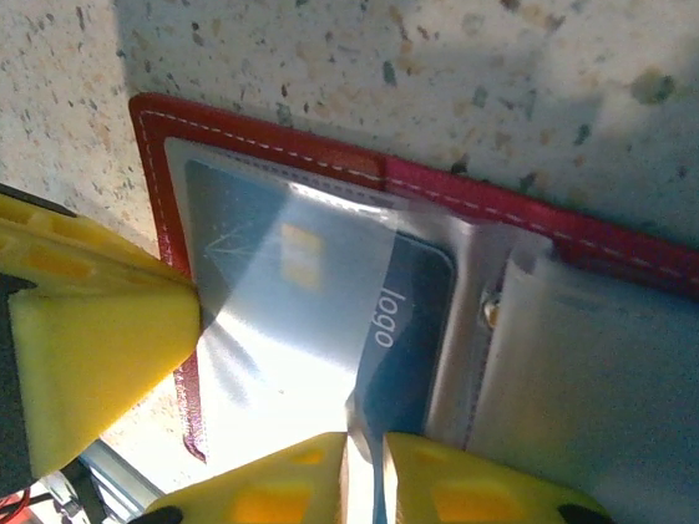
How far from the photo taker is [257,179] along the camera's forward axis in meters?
0.082

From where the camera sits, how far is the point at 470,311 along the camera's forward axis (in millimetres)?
69

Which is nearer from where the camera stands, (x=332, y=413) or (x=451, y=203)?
(x=451, y=203)

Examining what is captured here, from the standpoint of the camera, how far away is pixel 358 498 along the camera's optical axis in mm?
104

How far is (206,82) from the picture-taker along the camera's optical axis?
0.283ft

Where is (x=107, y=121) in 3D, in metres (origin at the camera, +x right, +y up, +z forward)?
(-0.054, 0.031, 0.110)

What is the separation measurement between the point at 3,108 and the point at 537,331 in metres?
0.155

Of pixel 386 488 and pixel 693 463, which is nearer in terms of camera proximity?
pixel 693 463

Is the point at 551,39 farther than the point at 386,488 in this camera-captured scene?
No

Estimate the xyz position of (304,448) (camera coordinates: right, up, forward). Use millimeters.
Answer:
(-8, -31, 81)

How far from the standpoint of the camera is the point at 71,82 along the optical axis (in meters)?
0.113

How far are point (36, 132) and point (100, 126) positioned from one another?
35mm

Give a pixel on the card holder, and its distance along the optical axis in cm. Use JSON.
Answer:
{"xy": [607, 248], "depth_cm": 5.6}

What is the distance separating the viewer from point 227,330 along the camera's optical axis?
0.345ft

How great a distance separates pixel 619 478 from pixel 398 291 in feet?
0.129

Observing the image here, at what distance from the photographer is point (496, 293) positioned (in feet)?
0.215

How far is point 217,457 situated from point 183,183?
8.4 cm

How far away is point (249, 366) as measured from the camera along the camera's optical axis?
0.106 metres

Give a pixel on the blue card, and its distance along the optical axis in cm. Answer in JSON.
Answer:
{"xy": [401, 332], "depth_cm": 7.7}
